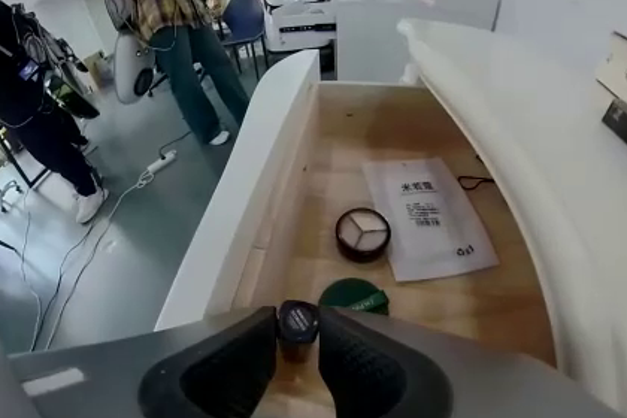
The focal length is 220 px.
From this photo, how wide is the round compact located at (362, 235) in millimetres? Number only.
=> 50
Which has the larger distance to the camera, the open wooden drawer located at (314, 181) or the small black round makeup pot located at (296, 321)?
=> open wooden drawer
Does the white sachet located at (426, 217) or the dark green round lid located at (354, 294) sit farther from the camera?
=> white sachet
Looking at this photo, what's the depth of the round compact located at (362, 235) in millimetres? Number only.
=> 197
